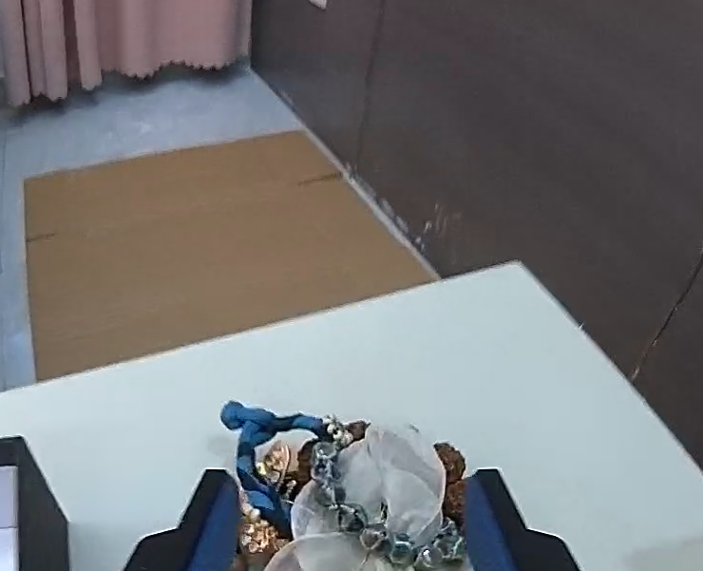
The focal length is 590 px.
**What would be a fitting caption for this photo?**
A gripper reaches for a cluster of beads, sheer fabric and blue braid on a white table.

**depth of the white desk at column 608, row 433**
approx. 24.3 centimeters

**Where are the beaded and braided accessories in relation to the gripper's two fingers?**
They are between the two fingers, on the white table.

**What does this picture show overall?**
A gripper's view of a white tabletop holding a bundle of decorative accessories, with a flat brown panel on the floor, a dark wall and a pink curtain beyond.

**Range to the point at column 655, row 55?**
approx. 52.7 centimeters

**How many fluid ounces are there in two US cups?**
Two US cups hold 16 US fluid ounces.

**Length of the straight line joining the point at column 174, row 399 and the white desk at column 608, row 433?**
approx. 19.3 centimeters

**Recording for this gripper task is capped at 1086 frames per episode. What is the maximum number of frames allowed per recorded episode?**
Each episode is capped at 1086 frames.

